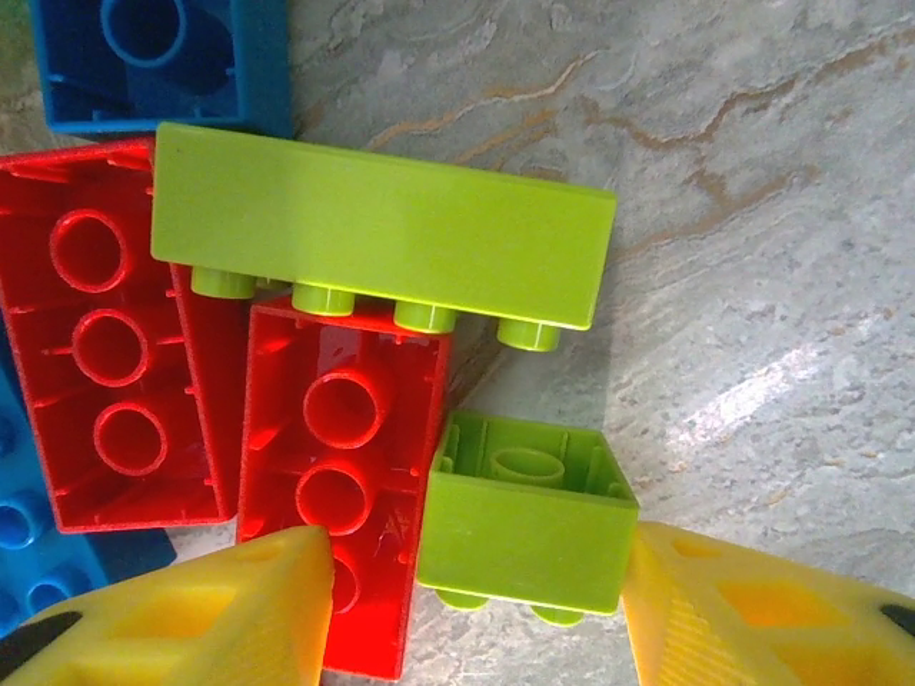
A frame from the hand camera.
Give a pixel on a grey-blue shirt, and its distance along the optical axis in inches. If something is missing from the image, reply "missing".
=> missing
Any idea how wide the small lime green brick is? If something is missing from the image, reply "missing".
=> 1.2 inches
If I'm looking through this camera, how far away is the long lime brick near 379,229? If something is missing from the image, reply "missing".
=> 3.0 inches
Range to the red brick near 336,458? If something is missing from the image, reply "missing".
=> 3.8 inches
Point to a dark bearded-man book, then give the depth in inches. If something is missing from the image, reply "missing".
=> missing
